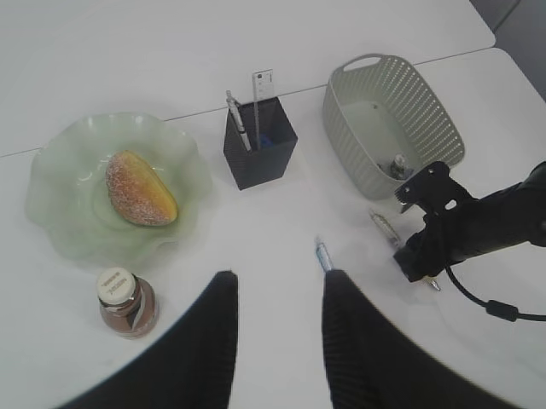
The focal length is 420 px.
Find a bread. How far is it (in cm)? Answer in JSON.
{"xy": [141, 198], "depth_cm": 52.7}
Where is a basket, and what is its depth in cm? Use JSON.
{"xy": [381, 111], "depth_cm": 74.3}
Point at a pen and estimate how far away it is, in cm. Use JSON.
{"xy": [230, 100], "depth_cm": 53.4}
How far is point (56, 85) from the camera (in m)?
0.66
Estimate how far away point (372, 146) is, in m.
0.71
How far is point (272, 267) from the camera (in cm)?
58.4
